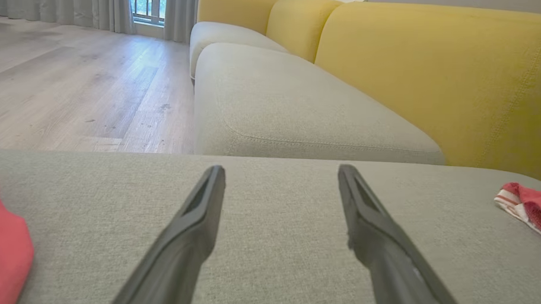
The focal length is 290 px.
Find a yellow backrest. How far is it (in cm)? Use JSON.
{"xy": [489, 75], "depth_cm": 66.0}
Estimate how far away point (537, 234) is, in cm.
32.1
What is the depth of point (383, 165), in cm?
43.7
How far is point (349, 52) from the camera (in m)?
1.266
